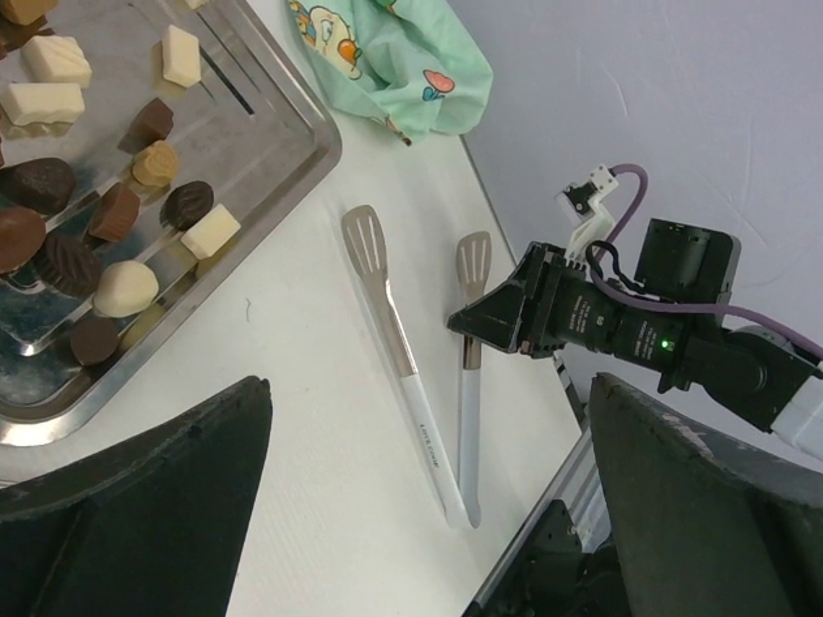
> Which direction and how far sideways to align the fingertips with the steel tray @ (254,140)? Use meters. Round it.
Left 0.13 m
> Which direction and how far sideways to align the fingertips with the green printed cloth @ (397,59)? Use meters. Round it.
Left 0.03 m
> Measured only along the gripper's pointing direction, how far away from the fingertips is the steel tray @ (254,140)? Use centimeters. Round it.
30 cm
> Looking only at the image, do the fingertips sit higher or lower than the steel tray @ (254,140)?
Lower
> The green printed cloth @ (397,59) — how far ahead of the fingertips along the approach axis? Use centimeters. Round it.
43 cm
